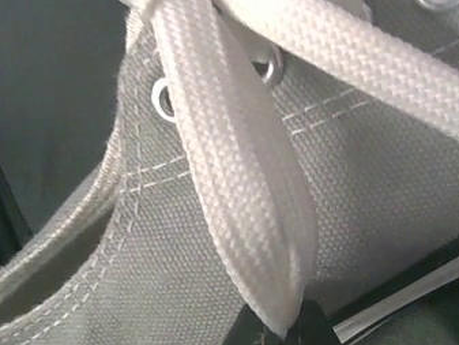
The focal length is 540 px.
How much higher or lower than the tool line is the shoe, as seen by the wrist camera (inches)? Use a full sentence.
=> The up/down offset of the shoe from the tool axis, in the tool frame, is 1.8 in up.
how far left-right is the shoe relative to the hand
Answer in inches. Use a full sentence.
=> Lining my fingers up with the shoe takes a sideways move of 0.4 in to the right.
